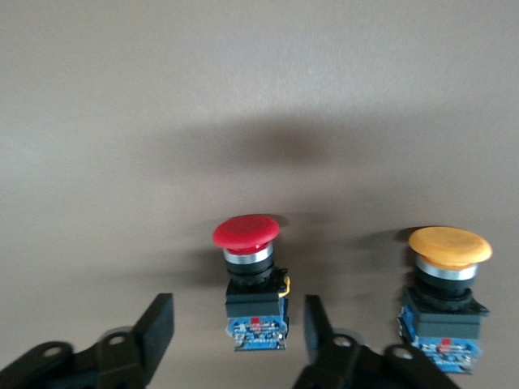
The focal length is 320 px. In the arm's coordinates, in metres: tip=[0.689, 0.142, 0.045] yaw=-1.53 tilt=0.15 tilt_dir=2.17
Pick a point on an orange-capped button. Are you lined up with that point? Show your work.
Orange-capped button: pixel (446, 275)
Spot straight below the gripper: (245, 295)
Offset right in the picture ≈ 0.107 m
Offset up in the picture ≈ 0.017 m
Picture right, in the arm's axes = (cos(yaw), sin(yaw)) = (cos(-1.53), sin(-1.53)) = (0.041, -0.999)
Picture up, in the arm's axes = (-sin(yaw), cos(yaw)) = (0.999, 0.041)
Move = offset right * picture right + offset up * picture up = 0.107 * (0.041, -0.999) + 0.017 * (0.999, 0.041) = (0.021, -0.106) m
Target = tip + move = (0.689, 0.142) + (0.021, -0.106) = (0.710, 0.036) m
Distance to move = sqrt(0.021^2 + (-0.106)^2) = 0.108 m
Lined up (within 0.02 m)? 0.108 >= 0.02, so no
